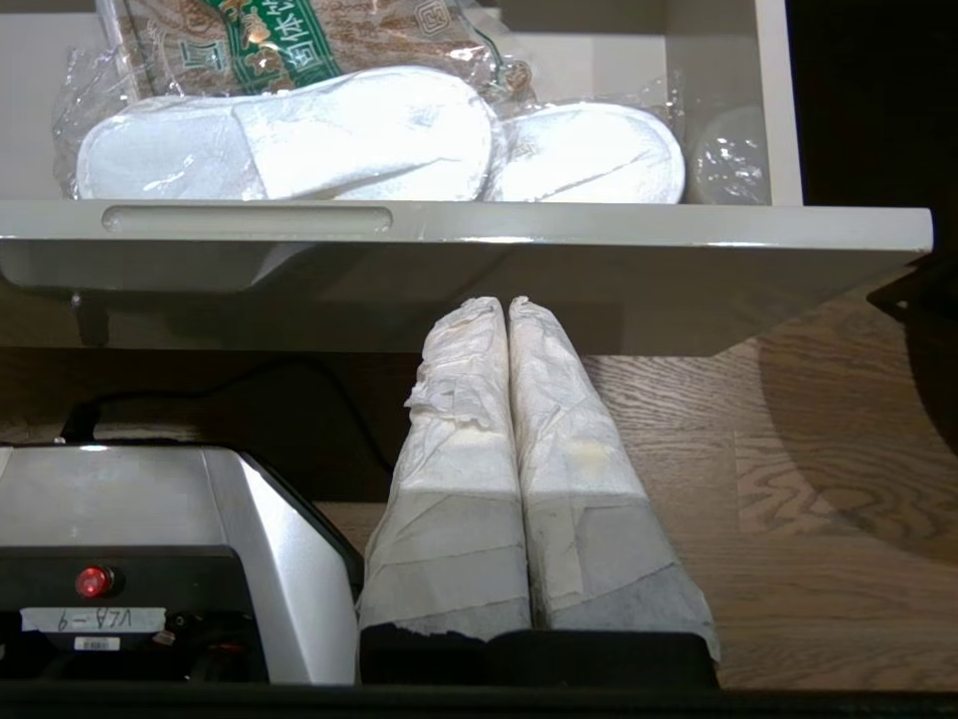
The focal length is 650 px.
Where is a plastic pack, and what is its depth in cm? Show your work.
Location: (214, 43)
Endpoints: (111, 42), (518, 50)
Size in pixels = √((518 − 111)² + (50 − 42)²) = 407 px
Actual size ≈ 29.9 cm
Depth = focal length × actual size / size in pixels = 650 × 29.9 / 407 = 47.8 cm
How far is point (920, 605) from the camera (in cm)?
77.5
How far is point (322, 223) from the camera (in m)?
0.28
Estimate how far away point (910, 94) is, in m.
0.91
